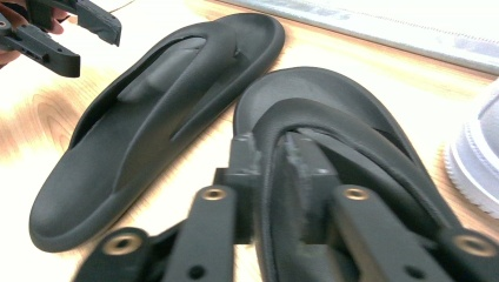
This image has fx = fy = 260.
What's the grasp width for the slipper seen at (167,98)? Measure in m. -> 0.086
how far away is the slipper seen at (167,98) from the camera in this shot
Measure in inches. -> 7.4
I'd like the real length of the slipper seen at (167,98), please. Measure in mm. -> 280
